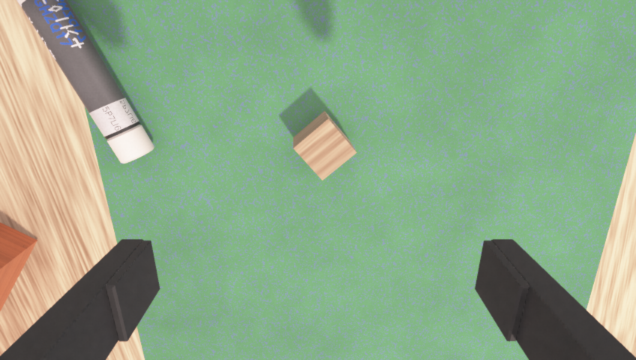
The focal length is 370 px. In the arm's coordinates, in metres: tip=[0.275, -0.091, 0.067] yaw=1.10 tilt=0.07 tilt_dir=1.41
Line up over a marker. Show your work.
Marker: pixel (88, 76)
Spot straight below the gripper: (304, 151)
Gap right in the image ~ -0.103 m
Gap up in the image ~ 0.043 m
Image right, in the arm's axes = (cos(yaw), sin(yaw)) = (cos(1.10), sin(1.10)) = (0.454, 0.891)
Image up, in the arm's axes = (-sin(yaw), cos(yaw)) = (-0.891, 0.454)
Move = gap right * image right + gap up * image up = -0.103 * (0.454, 0.891) + 0.043 * (-0.891, 0.454) = (-0.085, -0.072) m
New position = tip + move = (0.275, -0.091) + (-0.085, -0.072) = (0.190, -0.163) m
Distance to move = sqrt((-0.085)**2 + (-0.072)**2) = 0.111 m
Lined up to begin with (within 0.02 m)? 0.111 >= 0.02, so no
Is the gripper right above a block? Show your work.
Block: pixel (323, 145)
Spot straight below the gripper: (304, 151)
Gap right in the image ~ 0.010 m
Gap up in the image ~ 0.009 m
Image right, in the arm's axes = (cos(yaw), sin(yaw)) = (cos(1.10), sin(1.10)) = (0.454, 0.891)
Image up, in the arm's axes = (-sin(yaw), cos(yaw)) = (-0.891, 0.454)
Move = gap right * image right + gap up * image up = 0.010 * (0.454, 0.891) + 0.009 * (-0.891, 0.454) = (-0.003, 0.013) m
New position = tip + move = (0.275, -0.091) + (-0.003, 0.013) = (0.272, -0.078) m
Distance to move = sqrt((-0.003)**2 + 0.013**2) = 0.013 m
Lined up (within 0.02 m)? 0.013 < 0.02, so yes
